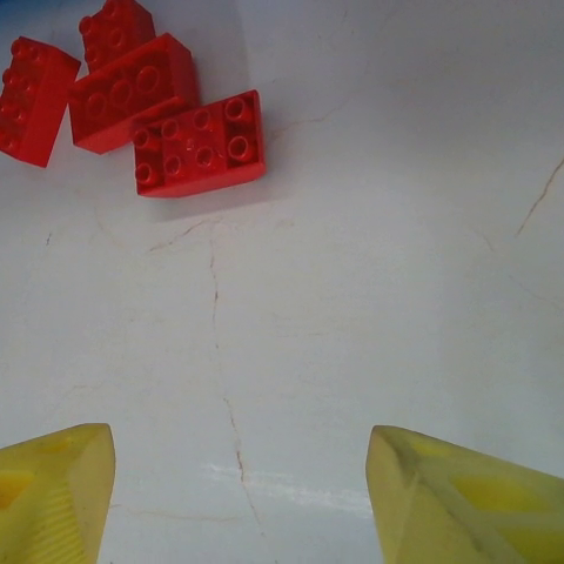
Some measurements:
Would moving the gripper left in the camera's view bring it closer to the red two-by-four brick near (149,85)? yes
Pushing the red lego near (29,106) from its left side in the image, would it travel toward the middle or the edge of the photo? the middle
Is it wrong to say that the red two-by-four brick near (149,85) sits left of the red lego near (29,106) from the camera's point of view? yes
